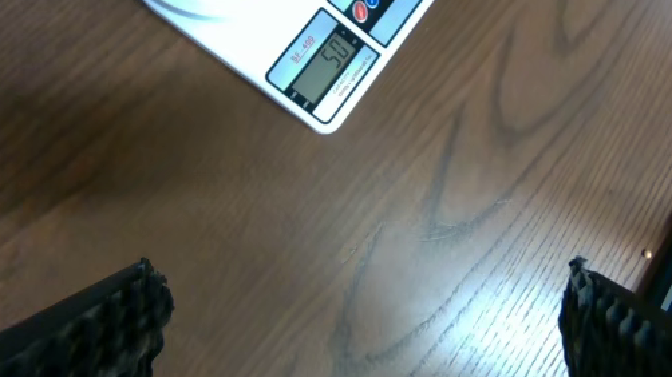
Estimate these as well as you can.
To line the gripper up with the scale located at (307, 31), it needs to move 43 millimeters left.
Along the gripper's pointing direction, the scale lies ahead of the fingertips by 240 millimeters.
